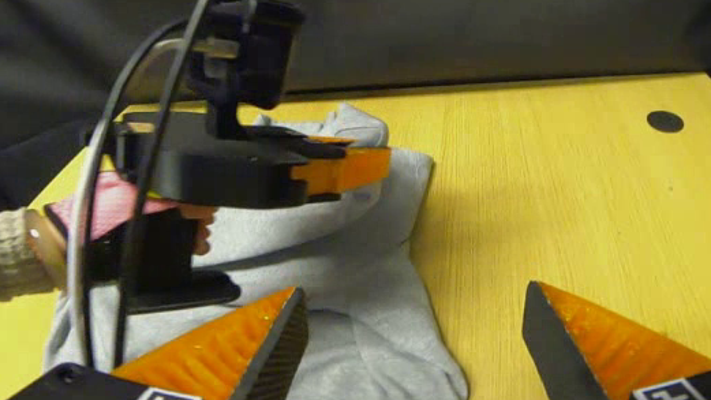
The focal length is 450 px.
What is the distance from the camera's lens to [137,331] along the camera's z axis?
0.394 m

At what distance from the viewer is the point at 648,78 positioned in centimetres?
56.0

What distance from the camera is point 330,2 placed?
56.3cm

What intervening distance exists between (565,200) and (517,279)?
0.412 feet

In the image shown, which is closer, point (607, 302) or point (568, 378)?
point (568, 378)

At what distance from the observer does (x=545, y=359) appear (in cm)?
13.1

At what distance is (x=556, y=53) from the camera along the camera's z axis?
1.831ft

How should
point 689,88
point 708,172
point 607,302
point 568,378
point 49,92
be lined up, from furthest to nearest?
point 49,92
point 689,88
point 708,172
point 607,302
point 568,378

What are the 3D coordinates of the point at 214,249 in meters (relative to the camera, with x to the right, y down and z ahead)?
(-0.148, 0.064, 0.448)

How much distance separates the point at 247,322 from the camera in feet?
0.449

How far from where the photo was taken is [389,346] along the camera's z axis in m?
0.346

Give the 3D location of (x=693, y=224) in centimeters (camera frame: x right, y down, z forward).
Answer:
(34.9, 5.1, 36.2)

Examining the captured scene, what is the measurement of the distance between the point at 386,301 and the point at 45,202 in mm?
579

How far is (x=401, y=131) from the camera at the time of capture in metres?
0.585

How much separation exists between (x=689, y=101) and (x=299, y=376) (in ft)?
2.130

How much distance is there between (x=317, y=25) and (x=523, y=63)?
0.316 meters

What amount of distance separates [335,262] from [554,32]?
465 millimetres

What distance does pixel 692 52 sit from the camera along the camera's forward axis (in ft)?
1.680

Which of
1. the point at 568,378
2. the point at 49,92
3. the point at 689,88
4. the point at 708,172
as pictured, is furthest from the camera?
the point at 49,92

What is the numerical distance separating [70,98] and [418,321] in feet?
2.626

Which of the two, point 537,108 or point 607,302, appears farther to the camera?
point 537,108

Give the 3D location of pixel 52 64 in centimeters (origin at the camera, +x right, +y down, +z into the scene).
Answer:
(-61.3, -25.4, 67.7)

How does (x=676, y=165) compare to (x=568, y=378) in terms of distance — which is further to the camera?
(x=676, y=165)
